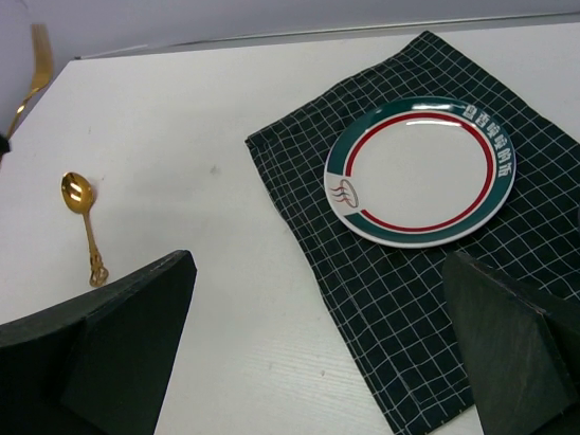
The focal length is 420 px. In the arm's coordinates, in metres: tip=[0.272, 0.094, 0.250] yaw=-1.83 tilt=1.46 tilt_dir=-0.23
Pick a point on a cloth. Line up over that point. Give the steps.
Cloth: at (383, 319)
Where the gripper would land: (402, 388)
Error right in the picture: about -0.011 m
Error up in the picture: about 0.060 m
Picture right, in the arm's axes = (cos(yaw), sin(yaw)) = (cos(-1.83), sin(-1.83)) = (-0.256, -0.967)
Picture up, in the arm's axes = (-sin(yaw), cos(yaw)) = (0.967, -0.256)
Move = error right * picture right + error up * picture up = -0.011 * (-0.256, -0.967) + 0.060 * (0.967, -0.256) = (0.061, -0.005) m
Target = tip + move = (0.272, 0.094) + (0.061, -0.005) = (0.333, 0.089) m
Distance to move = sqrt(0.061^2 + (-0.005)^2) = 0.061 m
Lined up to begin with (within 0.02 m)? 0.061 >= 0.02, so no
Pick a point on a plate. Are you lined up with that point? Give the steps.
Plate: at (420, 170)
Where the gripper would land: (402, 388)
Error right in the picture: about 0.043 m
Error up in the picture: about 0.219 m
Picture right, in the arm's axes = (cos(yaw), sin(yaw)) = (cos(-1.83), sin(-1.83)) = (-0.256, -0.967)
Picture up, in the arm's axes = (-sin(yaw), cos(yaw)) = (0.967, -0.256)
Move = error right * picture right + error up * picture up = 0.043 * (-0.256, -0.967) + 0.219 * (0.967, -0.256) = (0.201, -0.098) m
Target = tip + move = (0.272, 0.094) + (0.201, -0.098) = (0.473, -0.004) m
Distance to move = sqrt(0.201^2 + (-0.098)^2) = 0.224 m
Lined up (within 0.02 m)? 0.224 >= 0.02, so no
